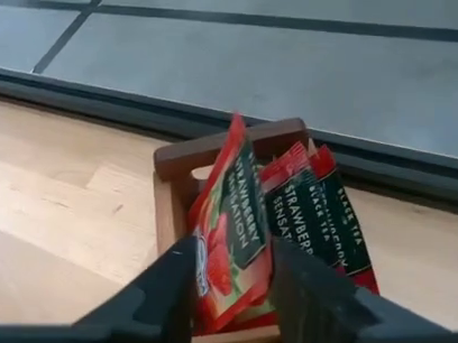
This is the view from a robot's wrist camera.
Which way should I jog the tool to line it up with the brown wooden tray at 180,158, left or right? left
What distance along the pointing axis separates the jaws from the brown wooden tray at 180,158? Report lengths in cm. 6.4
